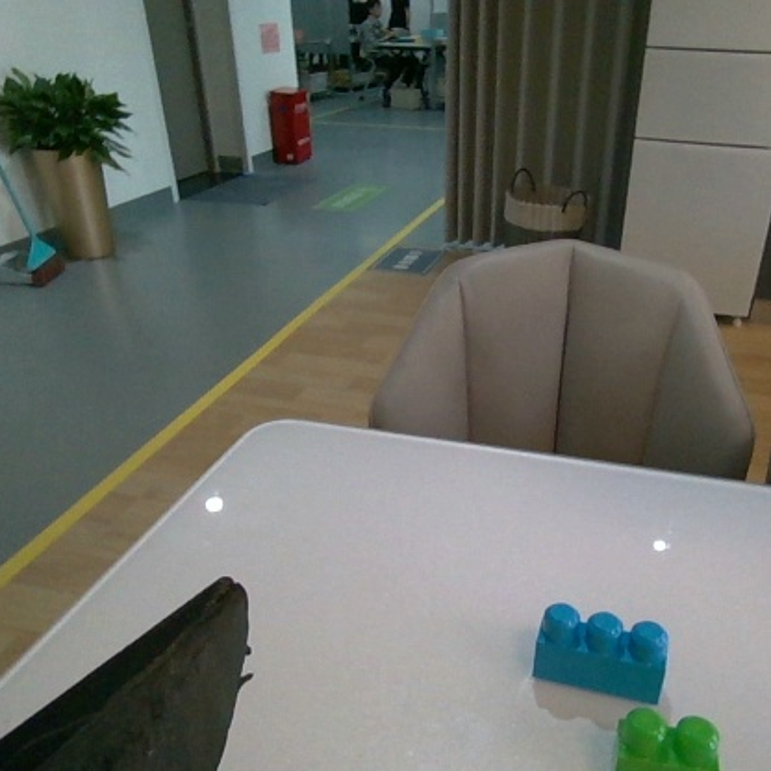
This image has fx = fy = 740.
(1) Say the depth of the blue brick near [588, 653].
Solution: The depth of the blue brick near [588, 653] is 53.4 cm.
